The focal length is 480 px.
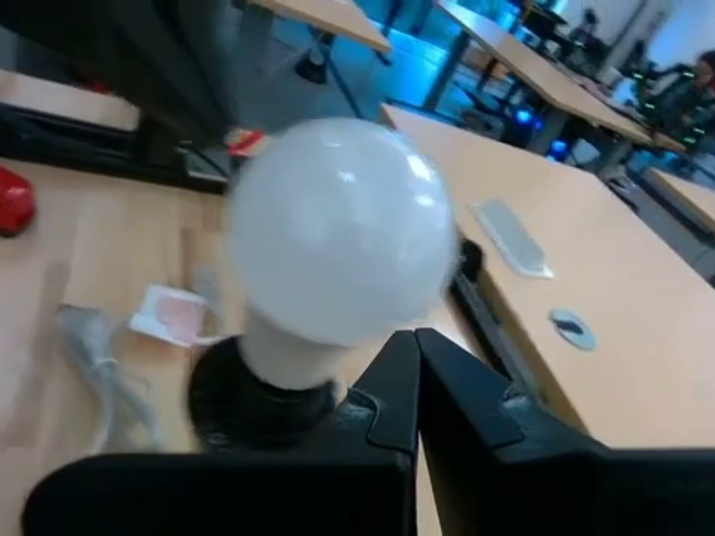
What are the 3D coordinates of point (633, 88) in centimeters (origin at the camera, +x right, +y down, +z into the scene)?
(190.0, -123.5, 321.4)

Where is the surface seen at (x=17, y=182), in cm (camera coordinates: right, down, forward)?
(-29.2, -7.4, 42.8)

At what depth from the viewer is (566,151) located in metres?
3.215

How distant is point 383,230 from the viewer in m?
0.107

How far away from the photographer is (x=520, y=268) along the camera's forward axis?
2.457 feet

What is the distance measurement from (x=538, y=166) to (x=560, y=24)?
2981 mm

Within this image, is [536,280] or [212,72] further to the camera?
[536,280]

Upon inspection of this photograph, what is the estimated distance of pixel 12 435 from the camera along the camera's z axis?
318mm

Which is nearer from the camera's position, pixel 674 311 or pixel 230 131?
pixel 230 131

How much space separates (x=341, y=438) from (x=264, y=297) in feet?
0.182

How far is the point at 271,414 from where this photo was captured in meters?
0.151

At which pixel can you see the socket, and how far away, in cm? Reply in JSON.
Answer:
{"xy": [256, 395], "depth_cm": 15.1}

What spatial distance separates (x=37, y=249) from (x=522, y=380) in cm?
49.8

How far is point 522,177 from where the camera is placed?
1098 millimetres

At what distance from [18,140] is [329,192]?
518 millimetres

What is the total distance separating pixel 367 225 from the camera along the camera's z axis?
0.106 metres

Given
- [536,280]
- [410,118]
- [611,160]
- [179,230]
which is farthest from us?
[611,160]

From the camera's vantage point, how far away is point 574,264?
2.812 ft
